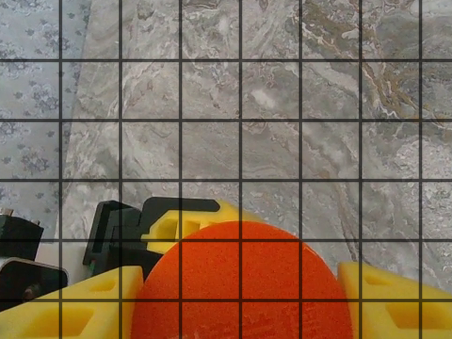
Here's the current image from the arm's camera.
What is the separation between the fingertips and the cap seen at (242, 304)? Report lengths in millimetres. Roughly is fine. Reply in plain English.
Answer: About 21 millimeters.
